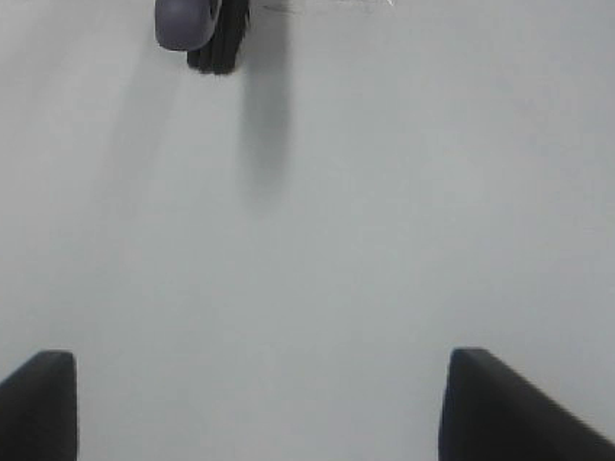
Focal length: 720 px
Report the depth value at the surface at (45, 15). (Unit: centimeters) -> The surface at (45, 15) sits about 53.0 centimeters away.
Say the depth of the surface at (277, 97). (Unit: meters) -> It's 0.492 meters away.
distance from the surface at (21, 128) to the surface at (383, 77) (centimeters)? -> My estimate is 24.8 centimeters.
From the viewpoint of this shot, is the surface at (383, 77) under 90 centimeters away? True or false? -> true
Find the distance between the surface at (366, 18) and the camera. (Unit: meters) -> The surface at (366, 18) sits about 0.551 meters away.
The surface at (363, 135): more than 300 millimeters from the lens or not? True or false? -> true
